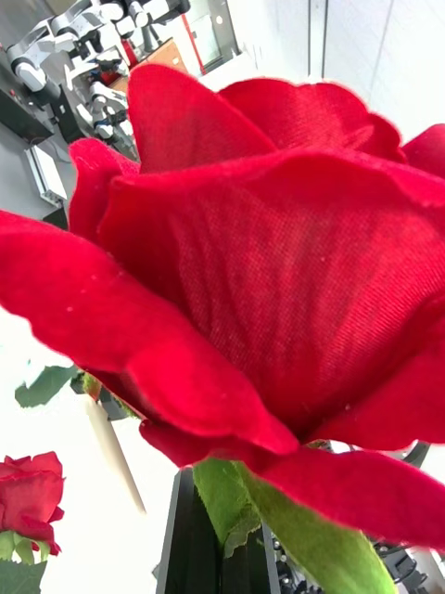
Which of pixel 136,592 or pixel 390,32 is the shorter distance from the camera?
Closer: pixel 136,592

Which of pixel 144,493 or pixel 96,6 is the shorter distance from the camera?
Closer: pixel 144,493

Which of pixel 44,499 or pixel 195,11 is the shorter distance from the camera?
Closer: pixel 44,499

